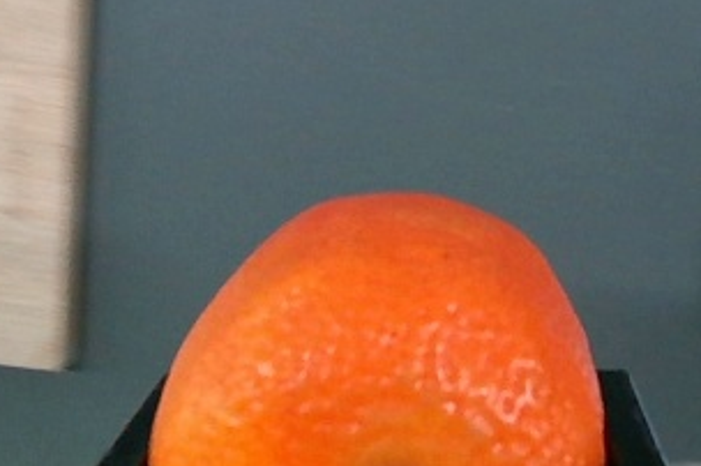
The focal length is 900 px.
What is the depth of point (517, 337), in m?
0.128
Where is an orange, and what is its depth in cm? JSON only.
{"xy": [379, 457], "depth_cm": 11.8}
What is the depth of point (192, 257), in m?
0.498
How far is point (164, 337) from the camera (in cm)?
50.5
